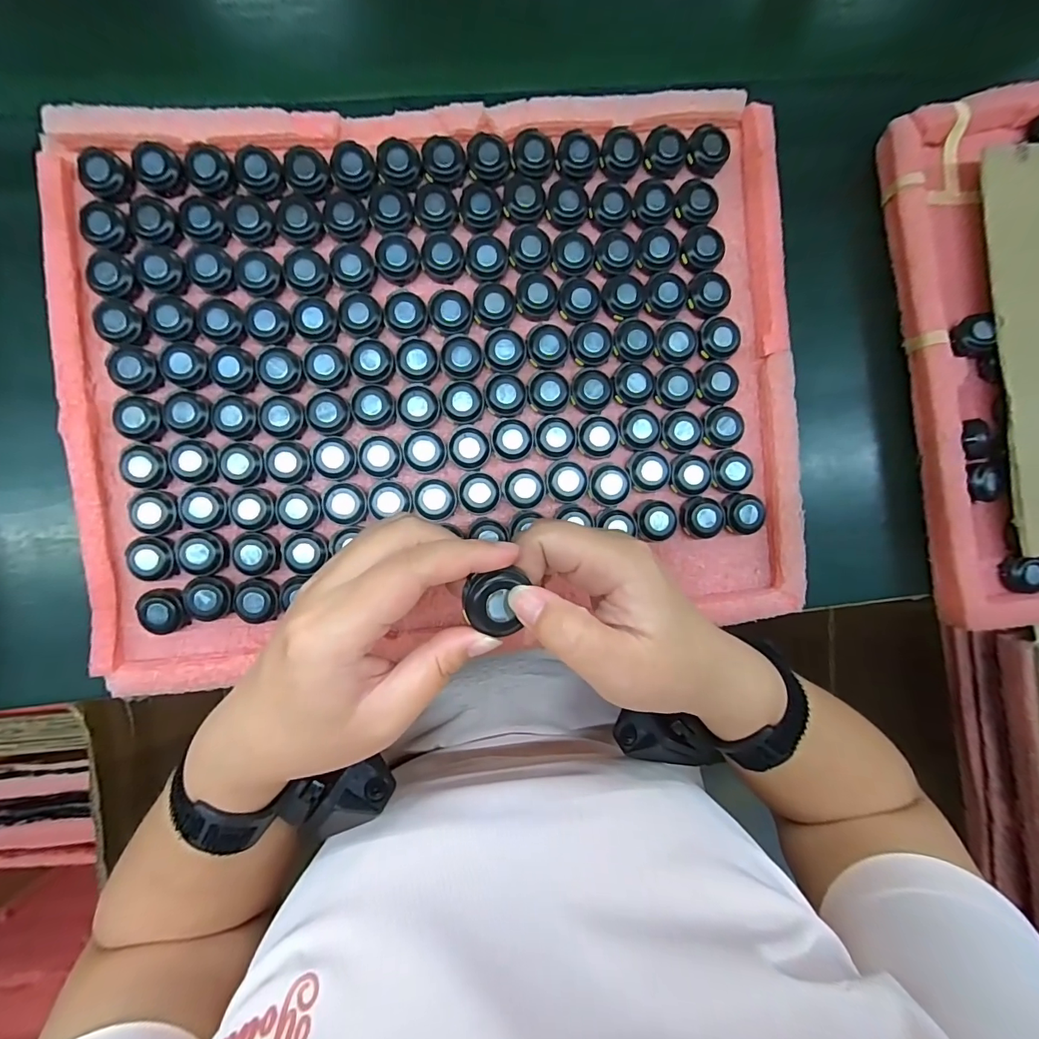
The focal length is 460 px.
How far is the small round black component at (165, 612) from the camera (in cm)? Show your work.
Opposite edges: (136, 612), (187, 612)
Actual size ≈ 3.4 cm
Size in pixels = 187 - 136 = 51 px
Distance = focal length * actual size / size in pixels = 460 * 3.4 / 51 = 30.7 cm
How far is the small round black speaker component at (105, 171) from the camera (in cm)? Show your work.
Opposite edges: (78, 175), (132, 175)
Actual size ≈ 3.5 cm
Size in pixels = 132 - 78 = 54 px
Distance = focal length * actual size / size in pixels = 460 * 3.5 / 54 = 29.8 cm
